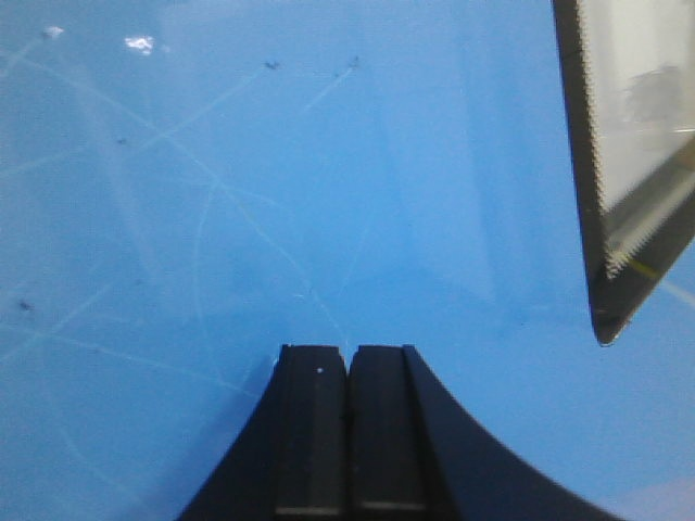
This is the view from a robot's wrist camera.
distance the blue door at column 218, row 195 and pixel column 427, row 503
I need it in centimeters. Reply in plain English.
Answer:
Straight-line distance, the blue door at column 218, row 195 to pixel column 427, row 503: 7.3 cm.
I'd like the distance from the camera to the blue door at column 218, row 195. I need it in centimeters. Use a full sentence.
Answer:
The estimated depth of the blue door at column 218, row 195 from the camera is 11.5 cm.
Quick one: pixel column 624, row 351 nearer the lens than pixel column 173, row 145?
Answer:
No
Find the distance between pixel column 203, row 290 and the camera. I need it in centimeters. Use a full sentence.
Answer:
Relative to the camera, pixel column 203, row 290 sits at a depth of 11.6 cm.
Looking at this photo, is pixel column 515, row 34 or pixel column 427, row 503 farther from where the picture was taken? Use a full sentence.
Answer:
Of the two, pixel column 515, row 34 and pixel column 427, row 503, the farther is pixel column 515, row 34.
